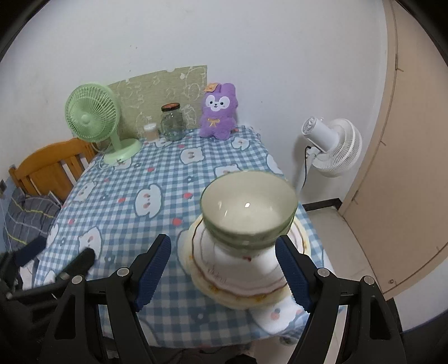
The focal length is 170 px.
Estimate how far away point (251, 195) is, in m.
0.261
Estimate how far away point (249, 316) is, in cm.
21.2
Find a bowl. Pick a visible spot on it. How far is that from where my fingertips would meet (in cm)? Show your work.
Where the fingertips would meet: pixel (224, 239), depth ≈ 12.9 cm
Bowl: pixel (248, 209), depth ≈ 25.5 cm
Forward = object depth − fingertip depth = 25.5 − 12.9 = 12.6 cm
Right of the fingertips ≈ 3.6 cm
Down from the fingertips ≈ -1.1 cm
Distance = √(forward² + right² + down²) = √(12.6² + 3.6² + (-1.1)²) = 13.2 cm
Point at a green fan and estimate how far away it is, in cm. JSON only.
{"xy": [92, 107], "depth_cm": 35.4}
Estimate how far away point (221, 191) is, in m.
0.253
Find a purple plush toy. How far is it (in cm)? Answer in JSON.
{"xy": [220, 104], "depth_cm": 56.1}
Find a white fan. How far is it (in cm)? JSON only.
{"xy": [335, 152], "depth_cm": 59.7}
